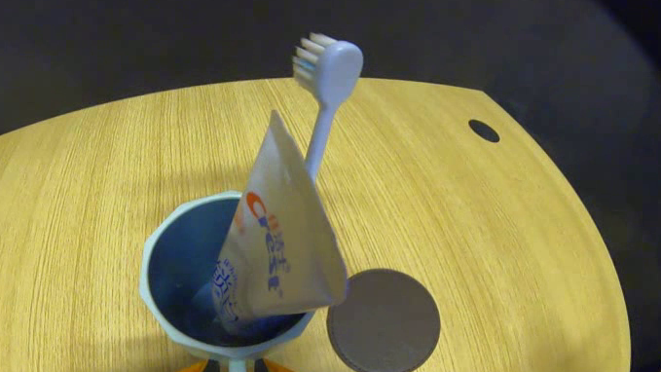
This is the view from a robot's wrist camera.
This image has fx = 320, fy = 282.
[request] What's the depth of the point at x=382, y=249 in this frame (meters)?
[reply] about 0.271 m
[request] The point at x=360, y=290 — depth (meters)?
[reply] about 0.236 m
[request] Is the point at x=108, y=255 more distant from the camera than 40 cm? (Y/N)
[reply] N
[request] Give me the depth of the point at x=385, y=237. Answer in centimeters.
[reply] about 28.1 cm
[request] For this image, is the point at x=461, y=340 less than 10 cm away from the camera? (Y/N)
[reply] N
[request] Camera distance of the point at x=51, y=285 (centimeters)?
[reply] about 17.3 cm
